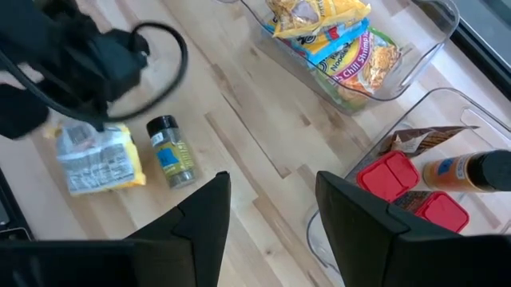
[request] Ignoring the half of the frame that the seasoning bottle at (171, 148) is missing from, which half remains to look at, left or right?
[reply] left
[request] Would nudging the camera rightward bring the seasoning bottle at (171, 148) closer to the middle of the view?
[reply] no
